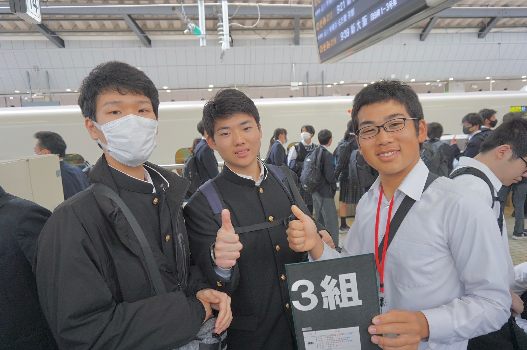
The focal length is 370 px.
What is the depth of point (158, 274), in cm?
84.7
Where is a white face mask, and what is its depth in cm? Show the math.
Location: (129, 139)
Endpoints: (97, 140), (155, 141)
Apparent size = sqrt((155 - 97)^2 + (141 - 140)^2) = 58 px
Physical size: about 14.2 cm
Distance = focal length * physical size / apparent size = 370 * 14.2 / 58 = 90.6 cm
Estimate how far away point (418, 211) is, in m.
0.877
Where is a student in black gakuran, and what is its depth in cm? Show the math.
Location: (124, 236)
Endpoints: (115, 63), (128, 347)
Apparent size = sqrt((128 - 115)^2 + (347 - 63)^2) = 284 px
Physical size: about 64.2 cm
Distance = focal length * physical size / apparent size = 370 * 64.2 / 284 = 83.6 cm
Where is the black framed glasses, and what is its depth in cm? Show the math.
Location: (385, 126)
Endpoints: (358, 134), (416, 118)
Apparent size = sqrt((416 - 358)^2 + (134 - 118)^2) = 60 px
Physical size: about 15.2 cm
Distance = focal length * physical size / apparent size = 370 * 15.2 / 60 = 93.7 cm
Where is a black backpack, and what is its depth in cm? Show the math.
Location: (191, 173)
Endpoints: (191, 196), (196, 147)
Apparent size = sqrt((196 - 191)^2 + (196 - 147)^2) = 49 px
Physical size: about 41.9 cm
Distance = focal length * physical size / apparent size = 370 * 41.9 / 49 = 316.4 cm
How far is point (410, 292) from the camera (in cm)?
86.8
